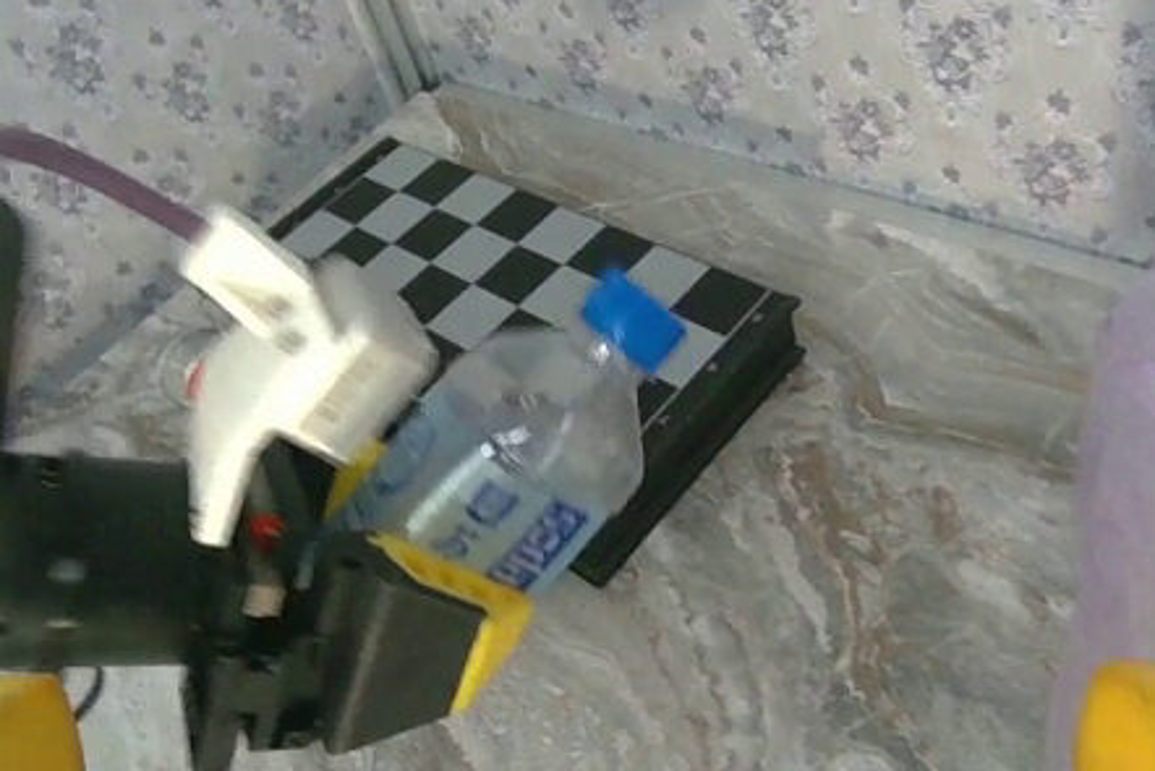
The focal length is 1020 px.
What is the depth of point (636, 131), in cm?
76.4
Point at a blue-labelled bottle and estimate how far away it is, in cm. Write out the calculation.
Pixel: (516, 461)
Edge pixels: (448, 554), (641, 288)
Span in the image = √((641 − 448)² + (554 − 288)²) = 329 px
True span ≈ 9.6 cm
Distance = focal length × true span / span in the image = 1020 × 9.6 / 329 = 29.8 cm
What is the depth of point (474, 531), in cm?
29.8
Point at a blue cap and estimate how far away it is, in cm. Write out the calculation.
Pixel: (620, 307)
Edge pixels: (593, 291), (670, 353)
Span in the image = √((670 − 593)² + (353 − 291)²) = 99 px
True span ≈ 2.9 cm
Distance = focal length × true span / span in the image = 1020 × 2.9 / 99 = 29.9 cm
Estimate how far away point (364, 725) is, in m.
0.280
